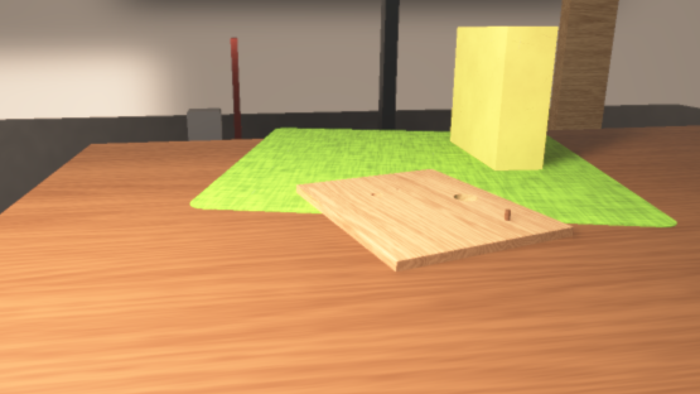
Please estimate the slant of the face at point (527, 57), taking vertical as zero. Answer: 0 degrees.
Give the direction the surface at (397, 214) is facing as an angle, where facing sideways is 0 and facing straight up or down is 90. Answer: 90 degrees.
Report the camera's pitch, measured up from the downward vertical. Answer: 72 degrees.
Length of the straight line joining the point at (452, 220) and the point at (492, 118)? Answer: 25.7 centimeters.
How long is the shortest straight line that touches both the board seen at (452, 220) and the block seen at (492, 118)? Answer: 8.9 centimeters.
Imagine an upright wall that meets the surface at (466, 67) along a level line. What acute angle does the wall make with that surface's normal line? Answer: 90 degrees.
